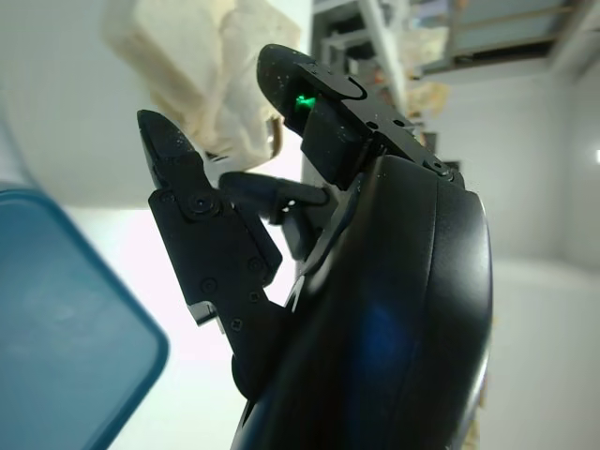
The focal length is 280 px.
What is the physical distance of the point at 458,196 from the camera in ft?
0.236

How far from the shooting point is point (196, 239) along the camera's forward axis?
0.247 feet

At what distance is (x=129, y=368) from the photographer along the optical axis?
0.294 m

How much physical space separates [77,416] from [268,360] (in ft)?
0.986

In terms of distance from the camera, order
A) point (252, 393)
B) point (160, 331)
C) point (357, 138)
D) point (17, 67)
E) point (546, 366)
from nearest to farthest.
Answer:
1. point (252, 393)
2. point (357, 138)
3. point (17, 67)
4. point (160, 331)
5. point (546, 366)

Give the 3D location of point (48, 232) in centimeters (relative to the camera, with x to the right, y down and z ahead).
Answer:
(-19.2, 0.9, 22.0)

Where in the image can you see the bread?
[202,66]

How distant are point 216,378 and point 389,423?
0.436m

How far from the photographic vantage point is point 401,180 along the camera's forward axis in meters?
0.070

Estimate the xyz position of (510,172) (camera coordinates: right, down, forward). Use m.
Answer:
(2.659, -0.605, 3.415)

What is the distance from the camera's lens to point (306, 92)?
0.363 feet

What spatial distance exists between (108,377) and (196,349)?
116 millimetres

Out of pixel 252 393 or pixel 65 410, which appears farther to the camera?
pixel 65 410

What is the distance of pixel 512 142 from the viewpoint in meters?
3.455

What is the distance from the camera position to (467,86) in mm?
3745

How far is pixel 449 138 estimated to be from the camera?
12.129 ft

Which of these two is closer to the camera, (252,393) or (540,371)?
(252,393)

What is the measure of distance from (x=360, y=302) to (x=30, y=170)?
10.36 inches
